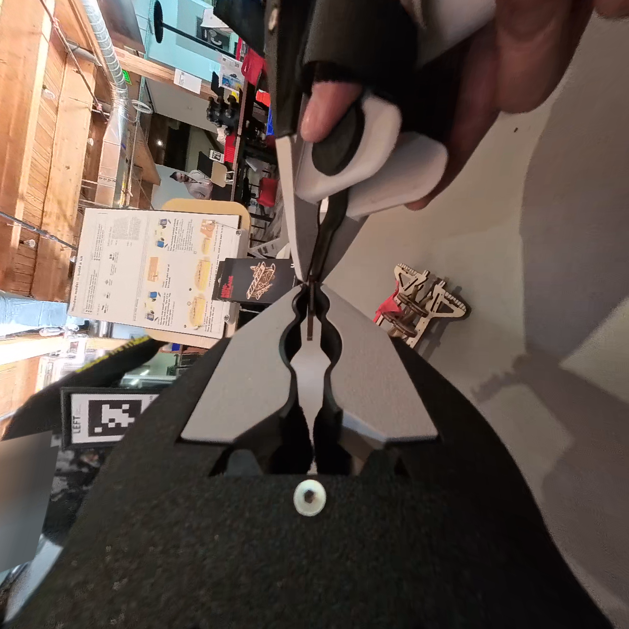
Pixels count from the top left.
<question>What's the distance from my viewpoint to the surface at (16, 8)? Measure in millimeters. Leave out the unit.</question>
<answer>3154</answer>
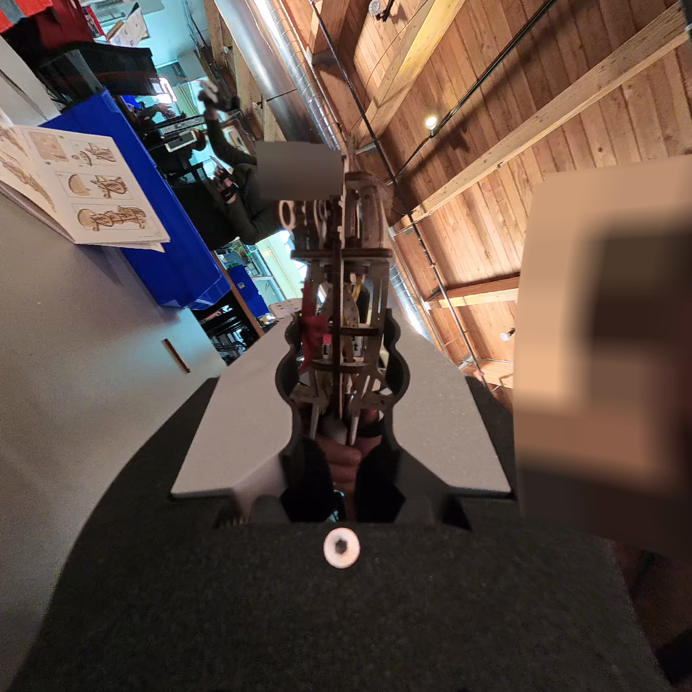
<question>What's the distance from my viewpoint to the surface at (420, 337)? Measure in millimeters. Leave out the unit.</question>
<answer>115</answer>
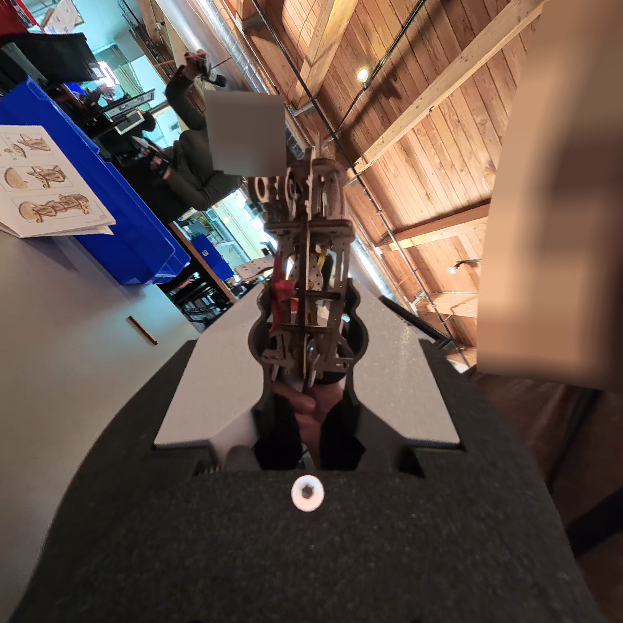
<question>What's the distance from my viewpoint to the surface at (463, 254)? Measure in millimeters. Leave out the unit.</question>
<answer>3562</answer>
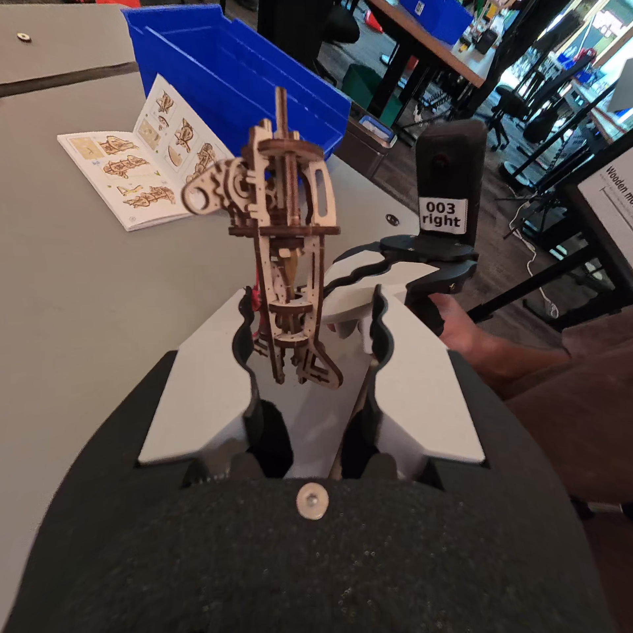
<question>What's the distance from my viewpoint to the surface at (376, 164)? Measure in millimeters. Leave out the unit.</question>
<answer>1434</answer>
